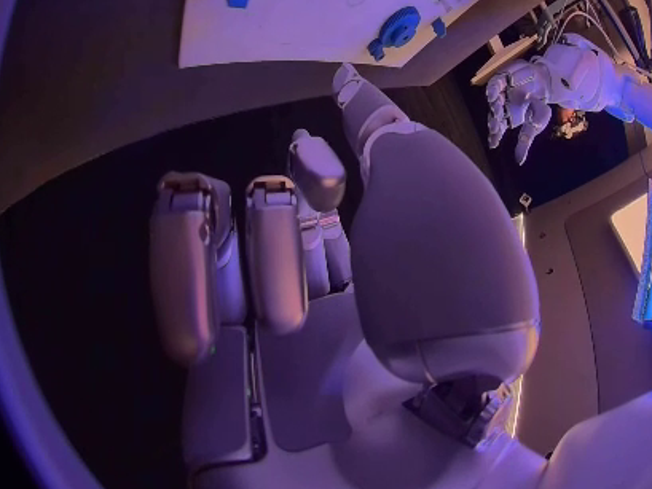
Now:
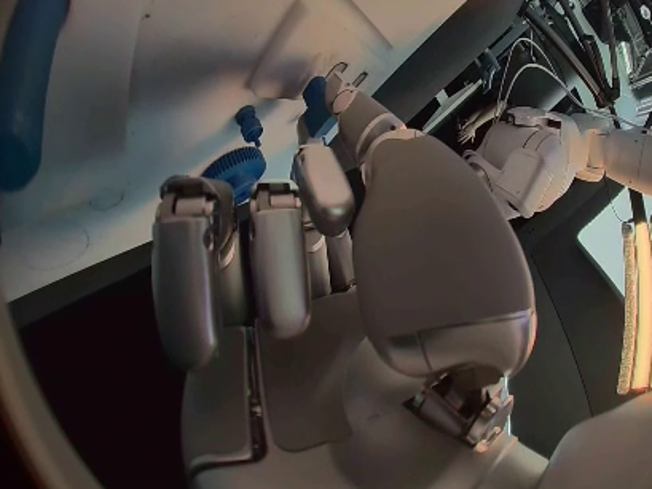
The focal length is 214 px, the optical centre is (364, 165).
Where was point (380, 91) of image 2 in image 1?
[475, 6]
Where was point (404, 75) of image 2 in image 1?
[490, 0]
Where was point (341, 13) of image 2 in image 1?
out of view
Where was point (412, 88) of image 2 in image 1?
[490, 14]
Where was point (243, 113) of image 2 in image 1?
out of view
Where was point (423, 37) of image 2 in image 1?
out of view
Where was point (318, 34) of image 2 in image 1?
out of view
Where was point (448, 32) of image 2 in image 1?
out of view
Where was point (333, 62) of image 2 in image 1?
out of view
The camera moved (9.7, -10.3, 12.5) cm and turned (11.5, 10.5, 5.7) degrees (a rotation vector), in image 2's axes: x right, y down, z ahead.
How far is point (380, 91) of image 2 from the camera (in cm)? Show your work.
In image 1: (475, 6)
Lens distortion: too large to triangulate
Depth by eye ~ 27.0 cm
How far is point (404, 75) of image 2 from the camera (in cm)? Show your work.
In image 1: (490, 0)
Lens distortion: too large to triangulate
Depth by eye ~ 28.4 cm
